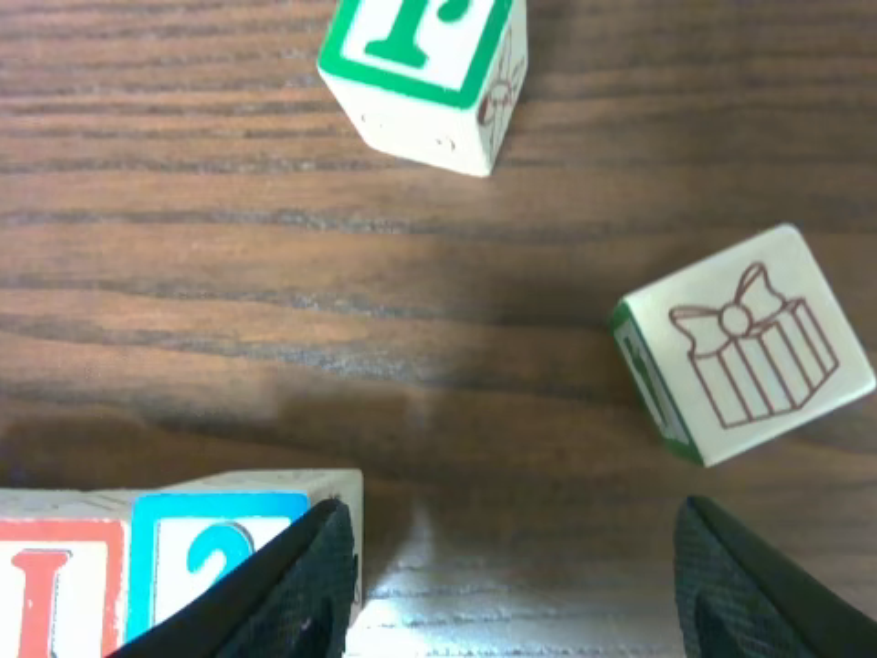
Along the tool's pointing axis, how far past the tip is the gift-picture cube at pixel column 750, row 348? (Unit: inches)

approx. 0.4 inches

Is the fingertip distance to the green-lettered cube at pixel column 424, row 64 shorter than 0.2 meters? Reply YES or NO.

YES

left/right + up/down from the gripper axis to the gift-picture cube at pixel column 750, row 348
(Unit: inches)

1.5 inches right, 1.2 inches up

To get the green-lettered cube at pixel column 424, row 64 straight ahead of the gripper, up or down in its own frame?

up

